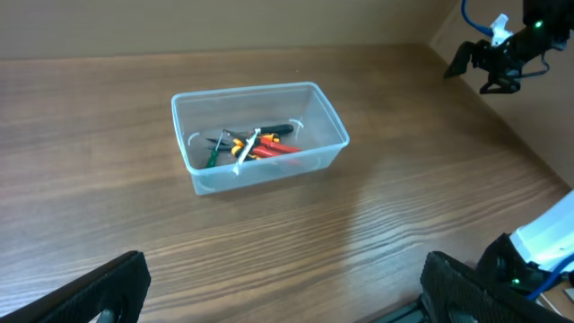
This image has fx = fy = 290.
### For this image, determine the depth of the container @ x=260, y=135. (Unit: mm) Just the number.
617

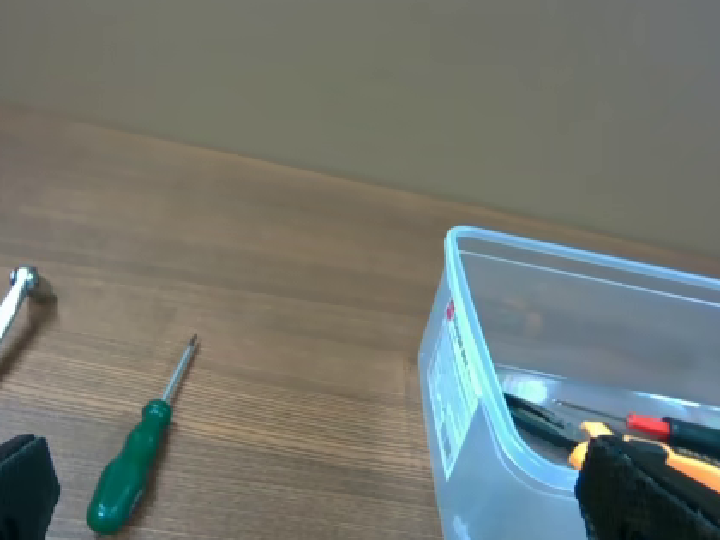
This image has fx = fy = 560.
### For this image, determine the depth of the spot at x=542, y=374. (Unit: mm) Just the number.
400

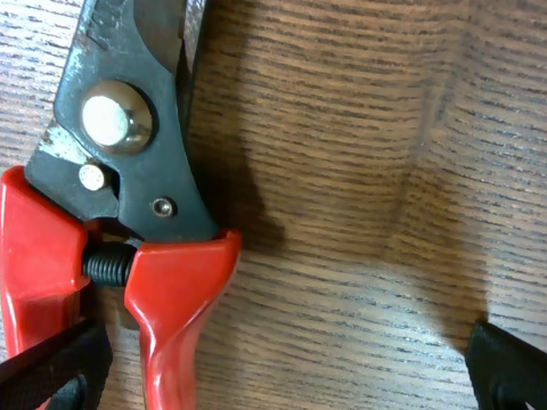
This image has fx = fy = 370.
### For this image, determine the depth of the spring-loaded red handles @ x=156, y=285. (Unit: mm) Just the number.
79

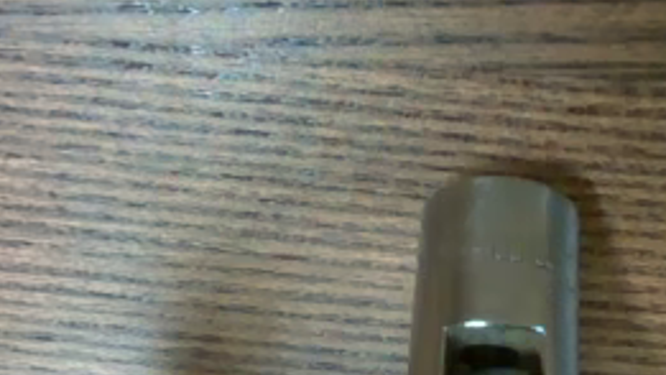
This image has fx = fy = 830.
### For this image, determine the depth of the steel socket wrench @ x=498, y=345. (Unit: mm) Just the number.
72

